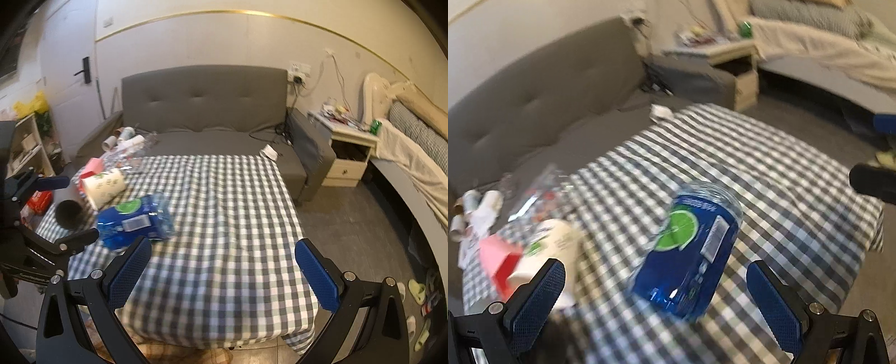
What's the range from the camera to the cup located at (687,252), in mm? The camera is 153mm from the cup located at (687,252).
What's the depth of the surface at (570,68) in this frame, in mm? About 860mm.
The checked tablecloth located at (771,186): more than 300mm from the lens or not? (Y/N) N
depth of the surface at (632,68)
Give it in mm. It's 1022mm away.
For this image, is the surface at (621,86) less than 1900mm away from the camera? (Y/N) Y
